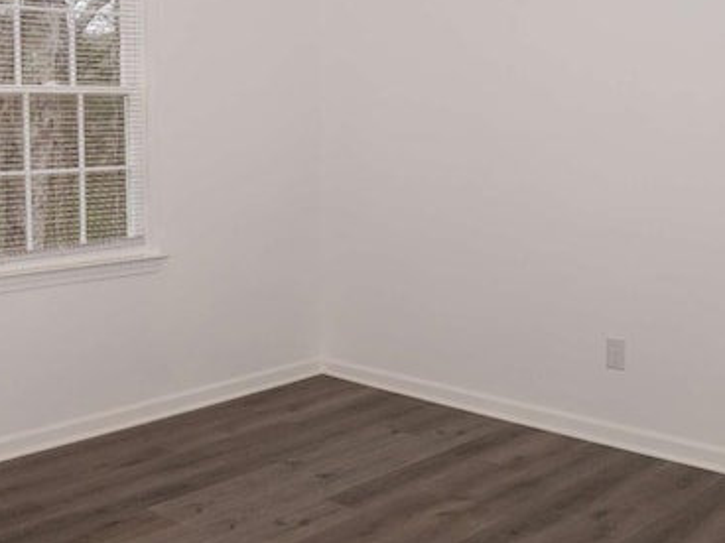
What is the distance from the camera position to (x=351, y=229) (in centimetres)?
513

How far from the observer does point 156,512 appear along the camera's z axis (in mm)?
3548

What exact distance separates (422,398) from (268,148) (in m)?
1.41

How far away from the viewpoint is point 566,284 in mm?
4376

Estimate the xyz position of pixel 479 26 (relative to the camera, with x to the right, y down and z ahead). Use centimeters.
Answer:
(52, -110, 449)

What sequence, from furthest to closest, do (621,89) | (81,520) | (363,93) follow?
(363,93) > (621,89) > (81,520)

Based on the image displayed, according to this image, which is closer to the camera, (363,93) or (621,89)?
(621,89)

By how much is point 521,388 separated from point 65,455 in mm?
1973

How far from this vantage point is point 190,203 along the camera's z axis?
15.0 ft

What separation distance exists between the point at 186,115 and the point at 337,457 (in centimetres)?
164

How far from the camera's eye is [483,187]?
4.59 metres

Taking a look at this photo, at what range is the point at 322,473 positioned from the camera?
3.94 metres

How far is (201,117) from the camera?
4.55m

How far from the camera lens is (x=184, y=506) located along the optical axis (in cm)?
360

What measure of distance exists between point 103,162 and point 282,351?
4.62 feet

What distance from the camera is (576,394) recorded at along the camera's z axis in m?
4.41

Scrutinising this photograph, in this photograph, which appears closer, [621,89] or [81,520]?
[81,520]

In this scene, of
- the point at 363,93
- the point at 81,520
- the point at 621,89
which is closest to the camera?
the point at 81,520

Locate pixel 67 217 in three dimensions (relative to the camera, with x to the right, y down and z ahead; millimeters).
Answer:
(-1222, -225, 4159)

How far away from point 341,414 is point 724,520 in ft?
5.70

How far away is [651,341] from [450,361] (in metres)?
1.02

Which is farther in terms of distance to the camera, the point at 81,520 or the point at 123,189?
the point at 123,189

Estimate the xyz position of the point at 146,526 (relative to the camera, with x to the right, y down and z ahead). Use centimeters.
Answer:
(-72, 85, 344)
